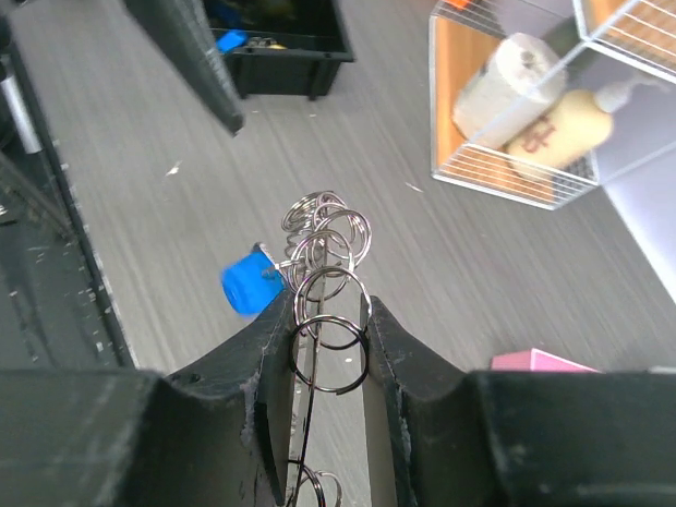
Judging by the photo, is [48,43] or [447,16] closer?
[48,43]

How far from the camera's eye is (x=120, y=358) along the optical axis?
0.388 m

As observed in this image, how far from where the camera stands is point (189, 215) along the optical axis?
450 millimetres

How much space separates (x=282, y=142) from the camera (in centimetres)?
51.5

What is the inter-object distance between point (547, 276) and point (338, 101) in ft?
1.200

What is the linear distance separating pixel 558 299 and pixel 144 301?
19.95 inches

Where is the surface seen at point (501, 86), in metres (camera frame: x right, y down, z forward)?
(0.196, -0.201, 0.510)

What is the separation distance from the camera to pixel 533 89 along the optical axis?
0.500 metres

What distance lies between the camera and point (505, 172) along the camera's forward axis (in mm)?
598

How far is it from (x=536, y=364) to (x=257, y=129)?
0.414m

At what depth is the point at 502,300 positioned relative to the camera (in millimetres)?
539

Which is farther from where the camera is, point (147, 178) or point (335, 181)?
point (335, 181)

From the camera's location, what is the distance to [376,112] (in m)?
0.576

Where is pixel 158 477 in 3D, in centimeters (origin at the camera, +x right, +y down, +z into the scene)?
(-1.7, 2.2, 4.1)

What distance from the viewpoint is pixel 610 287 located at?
60.4cm

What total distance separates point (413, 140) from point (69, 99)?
0.412 meters

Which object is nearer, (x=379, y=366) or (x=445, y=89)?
(x=379, y=366)

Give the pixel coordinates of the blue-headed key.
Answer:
(250, 285)
